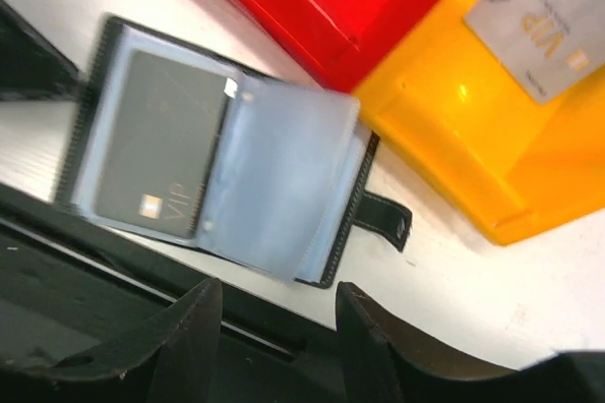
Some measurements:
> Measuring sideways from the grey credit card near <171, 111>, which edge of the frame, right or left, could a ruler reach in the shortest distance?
left
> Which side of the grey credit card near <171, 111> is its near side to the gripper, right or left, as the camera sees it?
right
